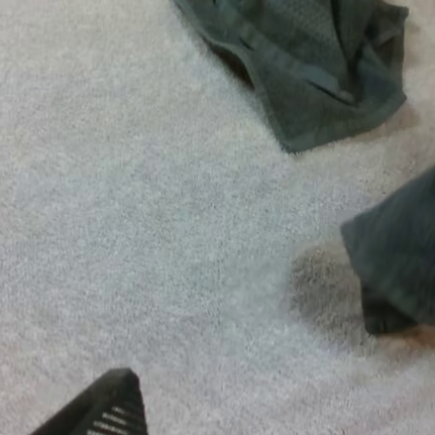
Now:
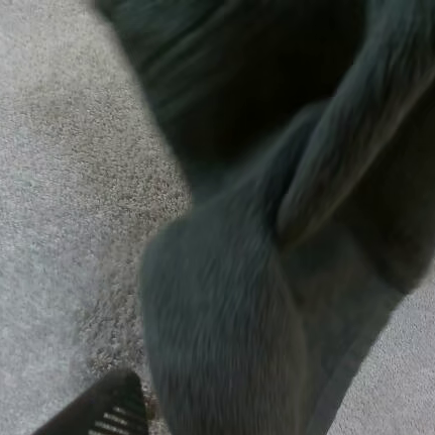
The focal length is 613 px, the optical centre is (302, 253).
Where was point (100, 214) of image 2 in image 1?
[147, 321]
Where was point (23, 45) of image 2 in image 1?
[84, 165]
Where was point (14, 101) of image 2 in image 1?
[74, 216]
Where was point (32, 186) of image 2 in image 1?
[86, 295]
